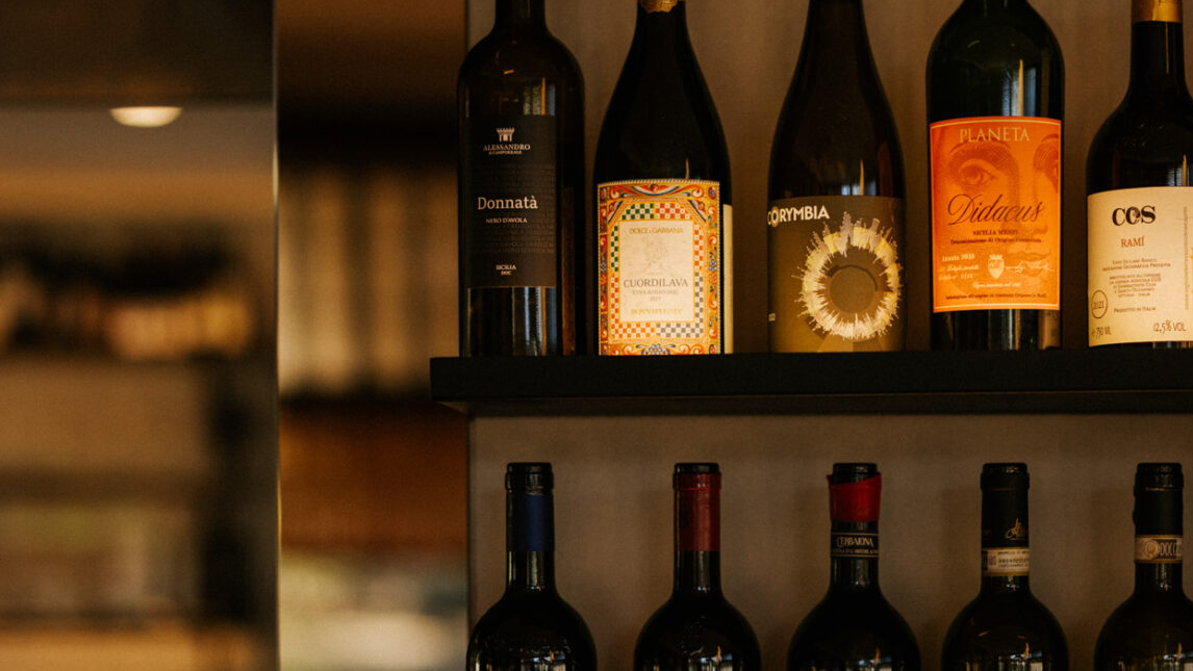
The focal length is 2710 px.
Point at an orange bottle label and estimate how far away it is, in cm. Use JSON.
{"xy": [996, 211], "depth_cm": 173.6}
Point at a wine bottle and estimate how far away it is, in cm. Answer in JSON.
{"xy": [994, 146], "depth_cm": 174.0}
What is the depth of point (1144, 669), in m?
1.800
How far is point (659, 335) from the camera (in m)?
1.729
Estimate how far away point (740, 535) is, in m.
1.885
